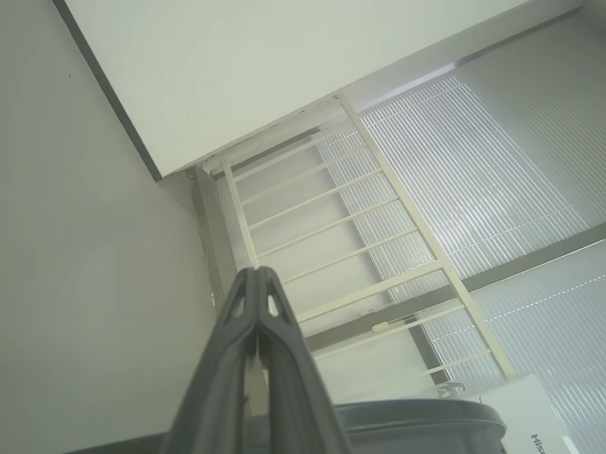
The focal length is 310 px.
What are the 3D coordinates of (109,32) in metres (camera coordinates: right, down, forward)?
(-0.788, -0.804, 1.184)

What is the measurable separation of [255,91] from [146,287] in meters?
0.930

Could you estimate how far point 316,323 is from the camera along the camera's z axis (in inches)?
56.31

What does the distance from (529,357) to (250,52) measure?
5.551 ft

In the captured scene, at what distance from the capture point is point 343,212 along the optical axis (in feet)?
5.154

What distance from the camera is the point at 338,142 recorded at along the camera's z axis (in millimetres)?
1762

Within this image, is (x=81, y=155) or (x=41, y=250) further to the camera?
(x=81, y=155)

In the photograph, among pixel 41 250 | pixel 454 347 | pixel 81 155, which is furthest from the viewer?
pixel 454 347

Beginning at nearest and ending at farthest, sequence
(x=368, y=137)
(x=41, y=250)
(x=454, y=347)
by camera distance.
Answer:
(x=41, y=250) < (x=454, y=347) < (x=368, y=137)

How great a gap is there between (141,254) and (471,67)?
6.622ft

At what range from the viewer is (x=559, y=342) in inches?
51.34

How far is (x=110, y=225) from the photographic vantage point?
0.953m

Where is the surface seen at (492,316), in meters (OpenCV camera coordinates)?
(0.808, 0.387, 1.379)

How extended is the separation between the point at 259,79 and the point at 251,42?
0.471ft

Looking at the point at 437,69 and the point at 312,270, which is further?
the point at 437,69

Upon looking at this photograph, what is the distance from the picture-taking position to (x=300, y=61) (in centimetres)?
132.3

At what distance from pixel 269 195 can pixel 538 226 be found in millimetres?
1280

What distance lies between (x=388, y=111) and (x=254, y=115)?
0.859 m

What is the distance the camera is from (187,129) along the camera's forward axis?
1373 mm

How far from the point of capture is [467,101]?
1800 millimetres

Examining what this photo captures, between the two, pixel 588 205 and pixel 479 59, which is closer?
pixel 588 205

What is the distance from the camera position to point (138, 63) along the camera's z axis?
4.073ft

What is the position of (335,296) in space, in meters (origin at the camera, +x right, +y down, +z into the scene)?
(0.146, 0.317, 1.404)
